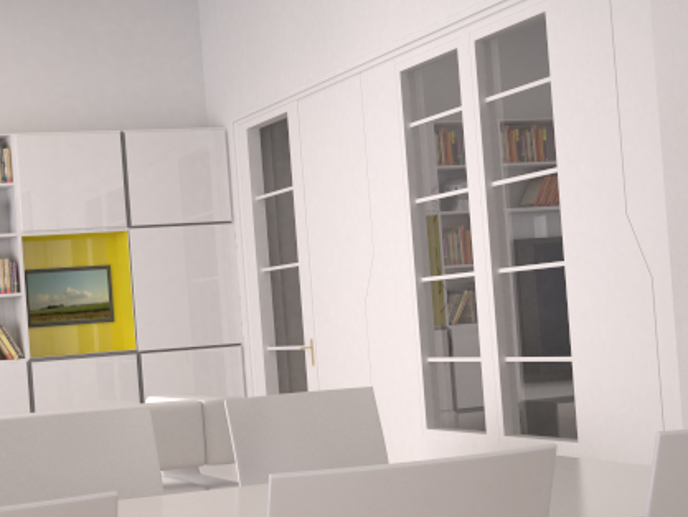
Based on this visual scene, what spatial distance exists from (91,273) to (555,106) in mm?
4347

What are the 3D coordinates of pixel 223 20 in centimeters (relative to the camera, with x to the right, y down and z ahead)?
(-82, -160, 992)

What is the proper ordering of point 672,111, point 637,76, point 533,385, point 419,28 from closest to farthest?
point 672,111 → point 637,76 → point 533,385 → point 419,28

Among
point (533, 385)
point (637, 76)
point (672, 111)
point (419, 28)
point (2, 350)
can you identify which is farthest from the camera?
point (2, 350)

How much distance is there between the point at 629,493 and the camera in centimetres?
320

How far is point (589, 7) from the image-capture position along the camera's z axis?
6120 mm

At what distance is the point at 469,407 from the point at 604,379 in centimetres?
122

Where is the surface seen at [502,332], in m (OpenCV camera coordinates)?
(0.73, 0.35, 6.92)

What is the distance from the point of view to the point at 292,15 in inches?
349

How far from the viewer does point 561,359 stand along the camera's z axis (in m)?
6.49

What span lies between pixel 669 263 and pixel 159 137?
478 cm

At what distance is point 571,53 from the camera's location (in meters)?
6.25

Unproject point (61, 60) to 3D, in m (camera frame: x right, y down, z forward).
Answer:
(-1.93, -1.36, 9.90)

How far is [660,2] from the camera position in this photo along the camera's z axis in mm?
5444

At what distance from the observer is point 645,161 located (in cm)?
583

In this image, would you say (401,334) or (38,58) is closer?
(401,334)

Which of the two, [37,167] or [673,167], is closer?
[673,167]

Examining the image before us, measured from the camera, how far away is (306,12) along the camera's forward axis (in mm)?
8675

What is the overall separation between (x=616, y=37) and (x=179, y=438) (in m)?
2.34

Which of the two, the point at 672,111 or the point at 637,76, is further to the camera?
the point at 637,76

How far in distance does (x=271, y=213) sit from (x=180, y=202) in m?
0.61

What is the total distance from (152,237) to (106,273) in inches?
17.5

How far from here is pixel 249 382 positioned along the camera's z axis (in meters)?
9.83
